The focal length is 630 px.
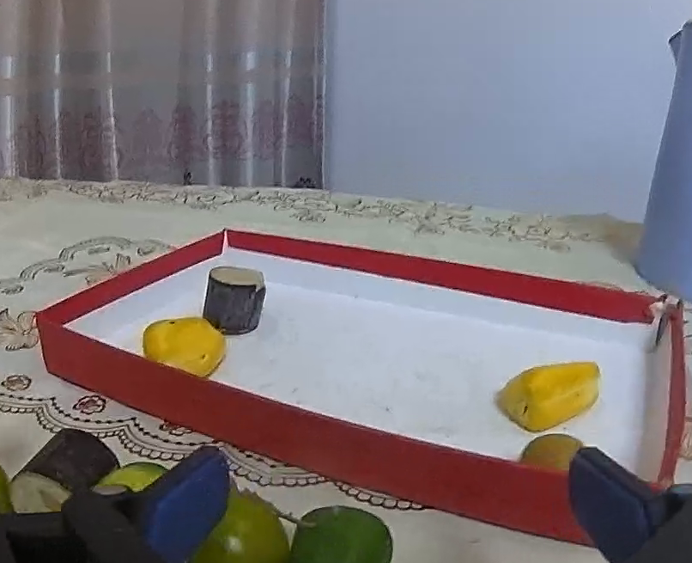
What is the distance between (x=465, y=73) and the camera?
1.22 m

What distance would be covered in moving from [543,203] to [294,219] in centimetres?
72.4

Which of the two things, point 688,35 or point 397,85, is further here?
point 397,85

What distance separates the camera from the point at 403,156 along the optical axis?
1.37 meters

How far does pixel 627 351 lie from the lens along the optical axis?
0.35 meters

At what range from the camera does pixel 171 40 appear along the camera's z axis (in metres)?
1.14

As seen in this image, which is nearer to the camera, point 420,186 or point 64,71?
point 64,71

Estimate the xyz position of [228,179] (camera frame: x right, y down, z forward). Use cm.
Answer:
(-25.8, -22.4, 137.8)

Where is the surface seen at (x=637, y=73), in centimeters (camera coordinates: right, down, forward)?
(50.9, -37.3, 100.8)

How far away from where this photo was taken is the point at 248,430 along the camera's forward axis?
0.861 ft

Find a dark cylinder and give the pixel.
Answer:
[233, 298]

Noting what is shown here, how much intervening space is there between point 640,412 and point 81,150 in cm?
107.7

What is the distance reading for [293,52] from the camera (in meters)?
1.40

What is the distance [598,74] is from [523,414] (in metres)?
0.96

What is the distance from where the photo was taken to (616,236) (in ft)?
1.99

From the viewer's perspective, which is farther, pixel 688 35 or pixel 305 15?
pixel 305 15

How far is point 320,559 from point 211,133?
1.23m

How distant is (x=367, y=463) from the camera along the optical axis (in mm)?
239
